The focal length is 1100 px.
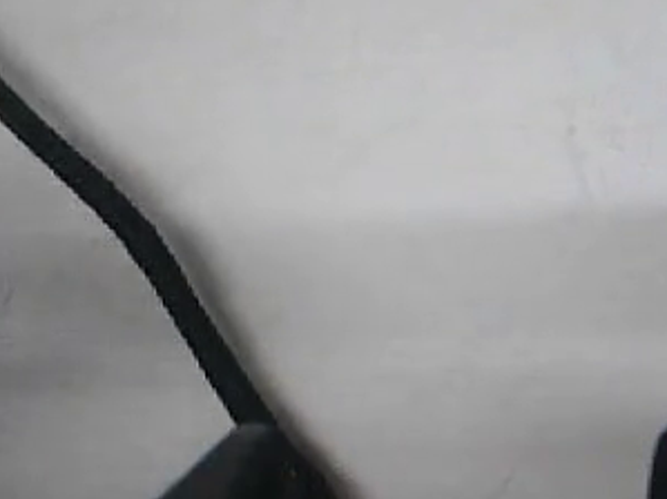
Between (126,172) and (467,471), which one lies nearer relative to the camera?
(467,471)

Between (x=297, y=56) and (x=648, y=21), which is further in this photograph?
(x=297, y=56)

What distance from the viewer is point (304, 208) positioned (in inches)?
9.28

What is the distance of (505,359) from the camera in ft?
0.728

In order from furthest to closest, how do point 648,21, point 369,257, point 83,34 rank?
point 83,34
point 369,257
point 648,21

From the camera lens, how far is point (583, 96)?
215mm

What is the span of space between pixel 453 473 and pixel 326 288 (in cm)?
4.7

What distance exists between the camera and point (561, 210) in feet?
0.712

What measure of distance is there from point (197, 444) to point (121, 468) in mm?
19

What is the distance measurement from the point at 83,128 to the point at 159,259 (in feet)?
0.119

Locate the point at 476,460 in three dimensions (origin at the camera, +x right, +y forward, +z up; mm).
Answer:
(29, 225, -44)

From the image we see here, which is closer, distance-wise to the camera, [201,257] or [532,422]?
[532,422]

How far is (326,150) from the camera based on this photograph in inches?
9.19

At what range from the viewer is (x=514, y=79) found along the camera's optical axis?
219 millimetres

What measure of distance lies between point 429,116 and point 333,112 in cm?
2.1

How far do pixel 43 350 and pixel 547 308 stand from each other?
116mm

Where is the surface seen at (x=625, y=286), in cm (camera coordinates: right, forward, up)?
(5.8, 21.3, -0.7)

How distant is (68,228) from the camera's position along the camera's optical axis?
25.5 cm

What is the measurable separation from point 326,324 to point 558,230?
53 millimetres

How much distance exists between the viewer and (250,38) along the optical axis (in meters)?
0.238

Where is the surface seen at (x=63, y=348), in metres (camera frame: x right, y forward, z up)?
(-0.060, 0.256, -0.022)

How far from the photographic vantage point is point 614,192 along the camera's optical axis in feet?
0.700

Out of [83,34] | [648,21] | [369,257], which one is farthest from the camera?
[83,34]
